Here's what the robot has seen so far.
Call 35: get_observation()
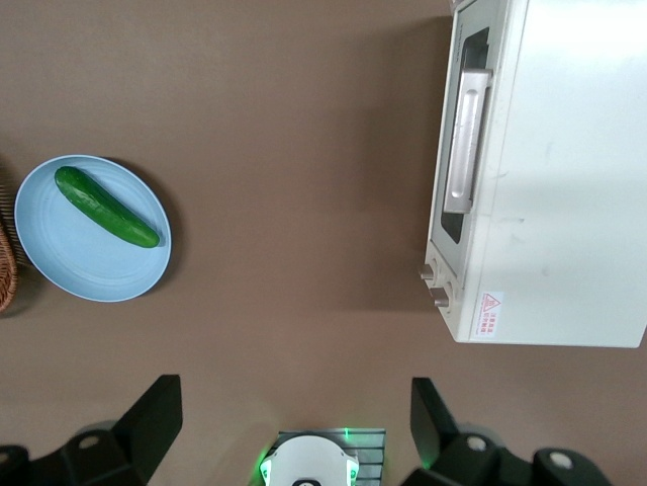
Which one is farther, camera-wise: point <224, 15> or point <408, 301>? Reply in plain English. Between point <224, 15> and point <408, 301>, the greater distance from the camera belongs to point <408, 301>.
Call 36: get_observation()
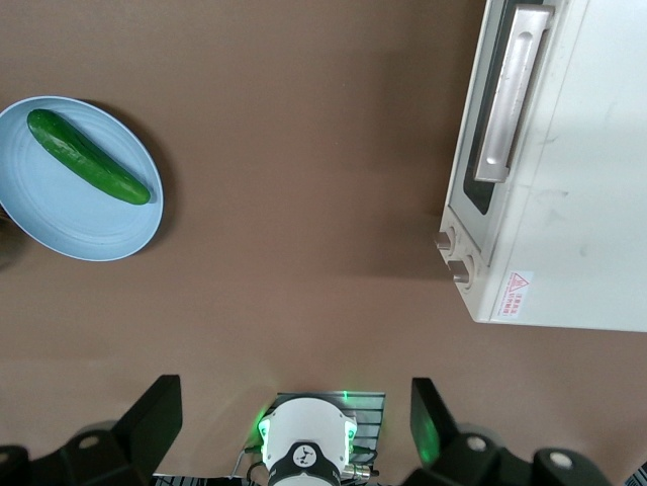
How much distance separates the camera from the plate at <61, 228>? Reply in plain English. The plate at <61, 228> is at a depth of 21.8 inches.
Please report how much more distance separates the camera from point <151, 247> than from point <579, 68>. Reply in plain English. Relative to the camera, point <151, 247> is deeper than point <579, 68> by 11.8 inches.
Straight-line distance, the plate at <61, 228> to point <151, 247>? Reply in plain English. A string stretched from the plate at <61, 228> to point <151, 247> would measure 5.0 inches.
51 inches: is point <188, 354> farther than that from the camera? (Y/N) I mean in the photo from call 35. N
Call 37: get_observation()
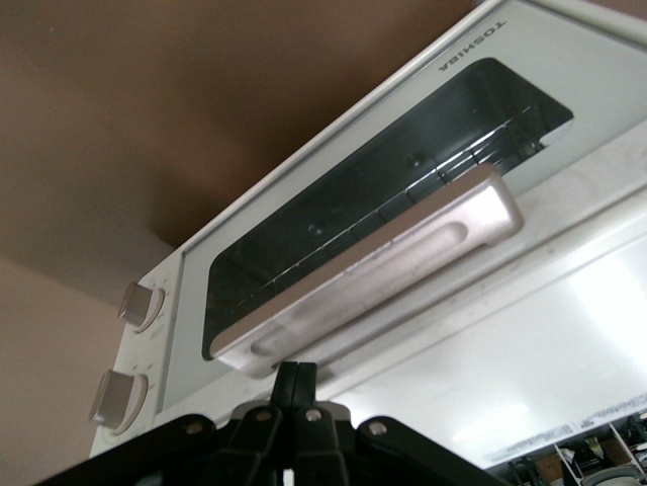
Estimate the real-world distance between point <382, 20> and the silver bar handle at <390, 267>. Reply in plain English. The distance of point <382, 20> from the silver bar handle at <390, 267> is about 7.8 inches.
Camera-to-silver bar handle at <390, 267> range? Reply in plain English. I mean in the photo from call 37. The silver bar handle at <390, 267> sits 5.7 inches from the camera.
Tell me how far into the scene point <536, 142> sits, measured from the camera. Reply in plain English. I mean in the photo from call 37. Point <536, 142> appears at a camera distance of 6.3 inches.
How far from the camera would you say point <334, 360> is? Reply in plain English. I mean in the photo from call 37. From the lens, point <334, 360> is about 6.3 inches away.
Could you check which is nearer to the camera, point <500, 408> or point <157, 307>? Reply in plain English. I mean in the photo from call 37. Of point <500, 408> and point <157, 307>, the lower depth value goes to point <500, 408>.
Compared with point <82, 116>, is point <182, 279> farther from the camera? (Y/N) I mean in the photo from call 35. Y
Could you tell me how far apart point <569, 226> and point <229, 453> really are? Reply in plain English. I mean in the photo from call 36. Between point <569, 226> and point <229, 453>, the distance is 30.0 inches.
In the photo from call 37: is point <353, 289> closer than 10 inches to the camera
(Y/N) Y
